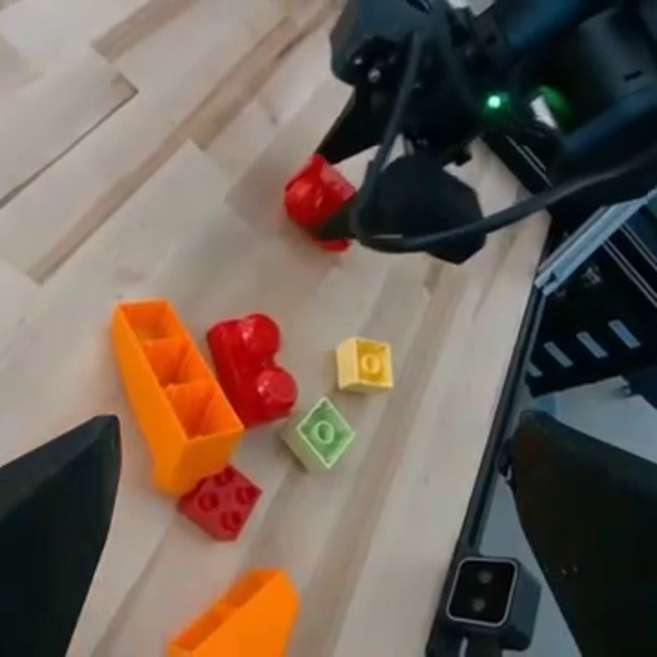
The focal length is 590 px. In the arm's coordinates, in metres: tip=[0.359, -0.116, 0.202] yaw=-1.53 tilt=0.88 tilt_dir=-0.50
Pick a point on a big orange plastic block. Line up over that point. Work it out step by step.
Big orange plastic block: at (190, 426)
Going straight down, the gripper lands at: (44, 512)
Offset right in the picture ~ 0.056 m
Offset up in the picture ~ 0.041 m
Picture right, in the arm's axes = (cos(yaw), sin(yaw)) = (cos(-1.53), sin(-1.53)) = (0.041, -0.999)
Picture up, in the arm's axes = (-sin(yaw), cos(yaw)) = (0.999, 0.041)
Move = offset right * picture right + offset up * picture up = 0.056 * (0.041, -0.999) + 0.041 * (0.999, 0.041) = (0.043, -0.054) m
Target = tip + move = (0.359, -0.116) + (0.043, -0.054) = (0.402, -0.170) m
Length of the move = sqrt(0.043**2 + (-0.054)**2) = 0.069 m
Lined up to begin with (within 0.02 m)? 0.069 >= 0.02, so no
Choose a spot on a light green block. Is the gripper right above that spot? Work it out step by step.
Light green block: at (320, 438)
Going straight down, the gripper lands at: (44, 512)
Offset right in the picture ~ 0.148 m
Offset up in the picture ~ 0.047 m
Picture right, in the arm's axes = (cos(yaw), sin(yaw)) = (cos(-1.53), sin(-1.53)) = (0.041, -0.999)
Picture up, in the arm's axes = (-sin(yaw), cos(yaw)) = (0.999, 0.041)
Move = offset right * picture right + offset up * picture up = 0.148 * (0.041, -0.999) + 0.047 * (0.999, 0.041) = (0.053, -0.146) m
Target = tip + move = (0.359, -0.116) + (0.053, -0.146) = (0.412, -0.262) m
Length of the move = sqrt(0.053**2 + (-0.146)**2) = 0.155 m
Lined up (within 0.02 m)? 0.155 >= 0.02, so no
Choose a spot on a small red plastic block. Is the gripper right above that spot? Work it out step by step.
Small red plastic block: at (219, 502)
Going straight down, the gripper lands at: (44, 512)
Offset right in the picture ~ 0.083 m
Offset up in the picture ~ 0.008 m
Picture right, in the arm's axes = (cos(yaw), sin(yaw)) = (cos(-1.53), sin(-1.53)) = (0.041, -0.999)
Picture up, in the arm's axes = (-sin(yaw), cos(yaw)) = (0.999, 0.041)
Move = offset right * picture right + offset up * picture up = 0.083 * (0.041, -0.999) + 0.008 * (0.999, 0.041) = (0.011, -0.083) m
Target = tip + move = (0.359, -0.116) + (0.011, -0.083) = (0.370, -0.199) m
Length of the move = sqrt(0.011**2 + (-0.083)**2) = 0.084 m
Lined up (within 0.02 m)? 0.084 >= 0.02, so no
